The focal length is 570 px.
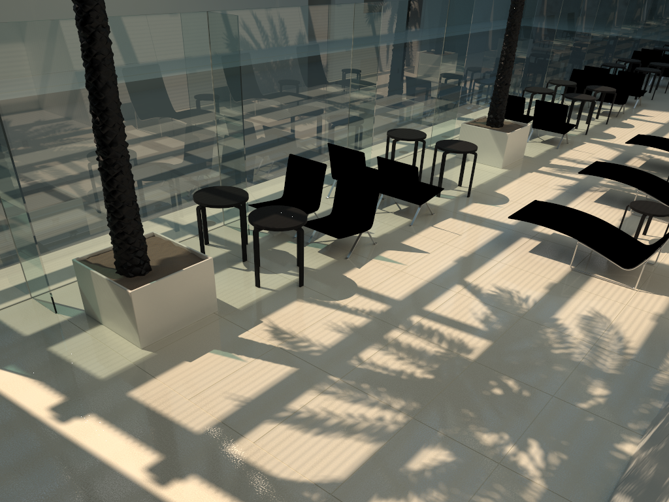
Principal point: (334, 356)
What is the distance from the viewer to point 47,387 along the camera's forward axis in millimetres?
5125

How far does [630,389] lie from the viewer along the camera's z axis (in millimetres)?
5437

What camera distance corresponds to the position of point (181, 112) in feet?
22.7

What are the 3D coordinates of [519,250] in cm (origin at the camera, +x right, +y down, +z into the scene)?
(256, -147, 790)

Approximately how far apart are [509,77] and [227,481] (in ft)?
31.5

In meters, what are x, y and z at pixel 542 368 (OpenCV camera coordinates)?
(2.06, 0.12, 5.65)

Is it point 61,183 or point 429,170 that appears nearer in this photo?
point 61,183

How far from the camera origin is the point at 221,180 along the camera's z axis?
782 centimetres

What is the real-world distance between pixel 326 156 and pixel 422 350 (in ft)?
16.1

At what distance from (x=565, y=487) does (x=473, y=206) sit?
595 cm

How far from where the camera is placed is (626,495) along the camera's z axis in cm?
378

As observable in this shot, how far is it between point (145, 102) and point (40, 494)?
15.0 feet

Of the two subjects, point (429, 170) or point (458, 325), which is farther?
point (429, 170)

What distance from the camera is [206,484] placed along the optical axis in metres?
4.28

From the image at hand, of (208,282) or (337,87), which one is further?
(337,87)

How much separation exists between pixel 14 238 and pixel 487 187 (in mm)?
7457

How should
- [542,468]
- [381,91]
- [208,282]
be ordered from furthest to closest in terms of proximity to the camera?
1. [381,91]
2. [208,282]
3. [542,468]

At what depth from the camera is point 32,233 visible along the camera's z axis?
5618 mm

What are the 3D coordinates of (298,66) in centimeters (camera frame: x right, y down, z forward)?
(-51, -414, 812)

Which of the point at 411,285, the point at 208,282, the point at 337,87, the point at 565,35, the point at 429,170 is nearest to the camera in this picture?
the point at 208,282

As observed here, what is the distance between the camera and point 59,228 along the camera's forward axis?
6300 millimetres

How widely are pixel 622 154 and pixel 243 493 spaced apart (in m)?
11.6

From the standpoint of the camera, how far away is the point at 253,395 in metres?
5.14
